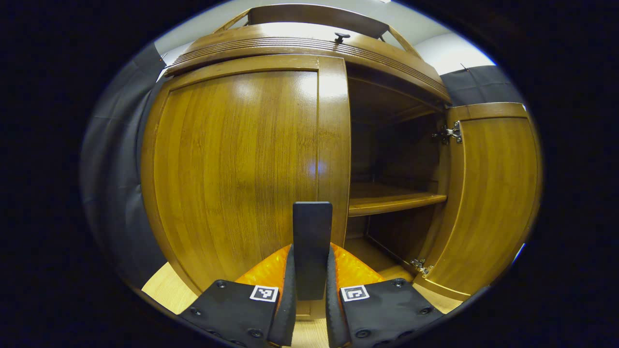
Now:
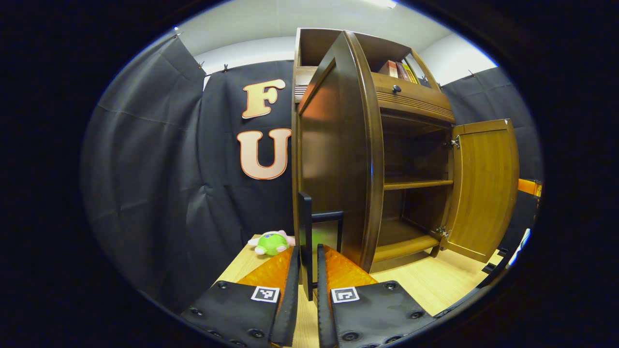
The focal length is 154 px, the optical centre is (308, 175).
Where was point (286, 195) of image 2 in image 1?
hidden
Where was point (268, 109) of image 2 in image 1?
hidden
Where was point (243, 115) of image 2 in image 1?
hidden
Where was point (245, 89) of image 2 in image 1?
hidden
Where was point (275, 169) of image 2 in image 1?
hidden
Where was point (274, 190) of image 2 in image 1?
hidden
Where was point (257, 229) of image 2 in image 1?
hidden
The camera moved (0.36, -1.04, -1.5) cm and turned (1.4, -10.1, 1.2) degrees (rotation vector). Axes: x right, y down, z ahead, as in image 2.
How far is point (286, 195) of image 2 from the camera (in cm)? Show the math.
Same point in image 1: hidden, so can't triangulate
Estimated depth ~ 87.5 cm
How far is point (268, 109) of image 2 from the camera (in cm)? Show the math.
Same point in image 1: hidden, so can't triangulate
Estimated depth ~ 83.7 cm
